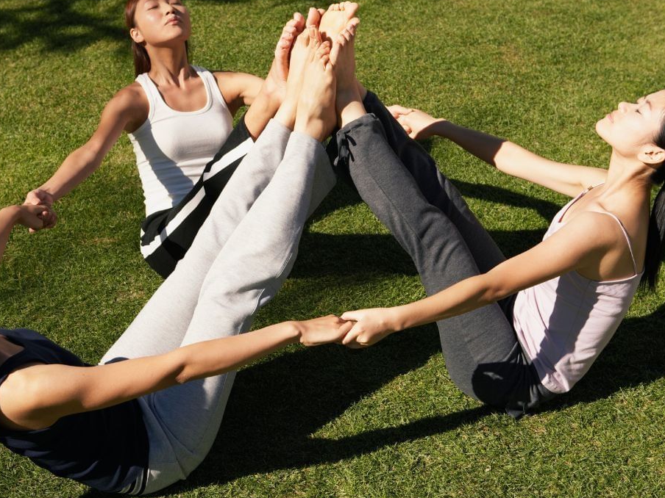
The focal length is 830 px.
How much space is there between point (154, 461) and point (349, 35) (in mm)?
1713

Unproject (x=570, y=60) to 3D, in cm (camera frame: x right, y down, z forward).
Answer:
(164, -131, 583)

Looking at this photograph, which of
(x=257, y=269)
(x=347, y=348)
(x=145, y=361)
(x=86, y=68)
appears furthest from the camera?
(x=86, y=68)

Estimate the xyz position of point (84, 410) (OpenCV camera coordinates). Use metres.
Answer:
(-0.70, 0.46, 2.30)

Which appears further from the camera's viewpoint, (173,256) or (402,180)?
(173,256)

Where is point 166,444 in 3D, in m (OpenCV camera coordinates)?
(-0.57, 0.67, 2.80)

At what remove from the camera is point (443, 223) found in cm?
292

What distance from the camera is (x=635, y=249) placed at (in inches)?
112

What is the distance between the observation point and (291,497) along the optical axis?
2.92 m

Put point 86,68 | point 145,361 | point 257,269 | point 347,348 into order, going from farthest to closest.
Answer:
point 86,68 > point 347,348 > point 257,269 > point 145,361

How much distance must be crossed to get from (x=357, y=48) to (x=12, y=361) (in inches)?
170

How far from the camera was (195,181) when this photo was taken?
3.95 meters

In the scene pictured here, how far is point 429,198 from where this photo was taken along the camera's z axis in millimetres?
3185

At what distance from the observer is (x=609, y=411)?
324cm

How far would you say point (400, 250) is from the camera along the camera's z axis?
4.20 metres

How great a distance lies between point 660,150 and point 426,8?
4250 mm

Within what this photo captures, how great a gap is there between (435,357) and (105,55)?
156 inches

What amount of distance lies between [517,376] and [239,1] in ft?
16.2

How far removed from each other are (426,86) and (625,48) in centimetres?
152

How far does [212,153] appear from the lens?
3.97 metres

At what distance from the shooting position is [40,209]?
3.20 meters

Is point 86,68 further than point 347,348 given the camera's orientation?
Yes

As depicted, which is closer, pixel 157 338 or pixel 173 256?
pixel 157 338
